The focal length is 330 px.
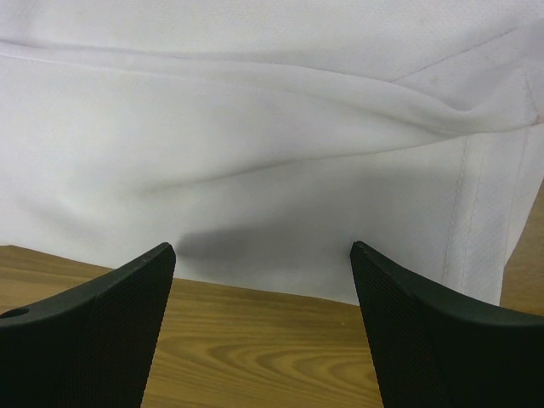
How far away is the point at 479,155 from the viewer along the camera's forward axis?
12.7 cm

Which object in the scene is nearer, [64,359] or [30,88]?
[64,359]

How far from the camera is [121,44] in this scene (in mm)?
146

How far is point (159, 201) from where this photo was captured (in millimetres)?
169

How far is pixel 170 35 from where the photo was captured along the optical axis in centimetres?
13.9

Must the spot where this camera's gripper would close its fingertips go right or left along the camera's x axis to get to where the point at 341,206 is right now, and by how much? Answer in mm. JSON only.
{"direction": "right", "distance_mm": 35}

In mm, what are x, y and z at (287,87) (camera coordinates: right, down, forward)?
(5, -48, 136)

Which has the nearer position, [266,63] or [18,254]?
[266,63]

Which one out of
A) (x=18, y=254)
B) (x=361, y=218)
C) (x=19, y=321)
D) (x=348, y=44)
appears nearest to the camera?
(x=19, y=321)

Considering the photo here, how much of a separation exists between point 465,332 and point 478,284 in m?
0.098

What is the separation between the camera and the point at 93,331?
0.085 metres

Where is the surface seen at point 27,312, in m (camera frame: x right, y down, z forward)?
(-0.058, 0.025, 0.077)

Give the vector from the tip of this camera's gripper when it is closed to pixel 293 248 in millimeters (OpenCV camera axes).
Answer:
(15, 1, 11)

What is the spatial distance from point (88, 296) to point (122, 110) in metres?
0.100

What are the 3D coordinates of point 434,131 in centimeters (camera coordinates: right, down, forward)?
(6.2, -2.9, 12.8)

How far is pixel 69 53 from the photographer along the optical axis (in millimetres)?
153

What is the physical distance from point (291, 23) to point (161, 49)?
0.058 metres

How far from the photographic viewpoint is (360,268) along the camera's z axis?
0.448 feet

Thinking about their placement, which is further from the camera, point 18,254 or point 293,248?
point 18,254

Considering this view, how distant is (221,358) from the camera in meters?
0.196

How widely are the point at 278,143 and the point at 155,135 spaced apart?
0.195 ft

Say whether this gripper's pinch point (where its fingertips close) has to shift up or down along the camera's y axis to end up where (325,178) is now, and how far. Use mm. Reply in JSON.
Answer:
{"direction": "up", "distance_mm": 31}

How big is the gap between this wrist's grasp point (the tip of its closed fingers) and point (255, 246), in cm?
1.6

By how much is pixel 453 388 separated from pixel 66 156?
0.191 meters

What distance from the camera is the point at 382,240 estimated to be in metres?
0.148

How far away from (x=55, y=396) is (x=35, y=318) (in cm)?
1.8

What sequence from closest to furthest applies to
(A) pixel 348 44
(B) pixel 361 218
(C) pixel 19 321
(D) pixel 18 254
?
1. (C) pixel 19 321
2. (A) pixel 348 44
3. (B) pixel 361 218
4. (D) pixel 18 254
